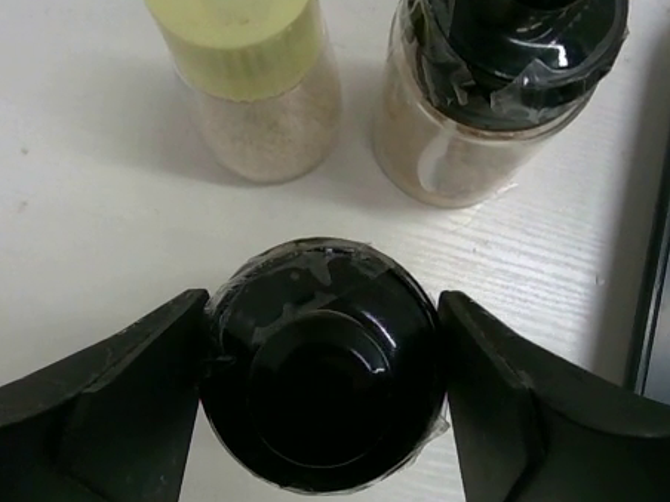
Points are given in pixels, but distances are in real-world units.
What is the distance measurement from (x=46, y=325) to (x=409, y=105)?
17.3 cm

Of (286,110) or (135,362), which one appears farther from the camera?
(286,110)

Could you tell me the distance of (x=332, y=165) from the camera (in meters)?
0.250

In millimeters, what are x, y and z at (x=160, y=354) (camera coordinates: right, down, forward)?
(-34, 20, 113)

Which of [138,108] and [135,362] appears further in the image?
[138,108]

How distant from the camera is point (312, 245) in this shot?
13.3 cm

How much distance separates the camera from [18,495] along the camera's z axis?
2.59 inches

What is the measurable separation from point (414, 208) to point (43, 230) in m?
0.158

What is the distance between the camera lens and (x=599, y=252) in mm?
245

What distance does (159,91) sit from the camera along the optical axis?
25.4 centimetres

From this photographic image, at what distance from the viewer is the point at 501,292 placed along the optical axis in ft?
0.796

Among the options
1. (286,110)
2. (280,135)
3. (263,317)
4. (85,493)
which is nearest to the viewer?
(85,493)

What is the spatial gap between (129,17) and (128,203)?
86mm

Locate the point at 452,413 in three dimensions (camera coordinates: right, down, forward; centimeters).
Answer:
(2.7, 3.7, 13.2)

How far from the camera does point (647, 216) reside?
0.814 ft

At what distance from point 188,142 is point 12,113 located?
0.260 ft

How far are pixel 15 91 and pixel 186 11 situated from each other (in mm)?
151

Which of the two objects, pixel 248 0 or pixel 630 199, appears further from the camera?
pixel 630 199

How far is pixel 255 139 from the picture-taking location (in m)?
0.211

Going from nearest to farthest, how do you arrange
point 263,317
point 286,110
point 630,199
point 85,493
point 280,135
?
1. point 85,493
2. point 263,317
3. point 286,110
4. point 280,135
5. point 630,199

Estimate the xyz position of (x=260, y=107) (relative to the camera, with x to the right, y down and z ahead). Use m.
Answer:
(-0.023, -0.045, 0.180)

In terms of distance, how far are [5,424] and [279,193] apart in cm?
18.8

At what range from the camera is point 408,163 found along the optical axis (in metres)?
0.215
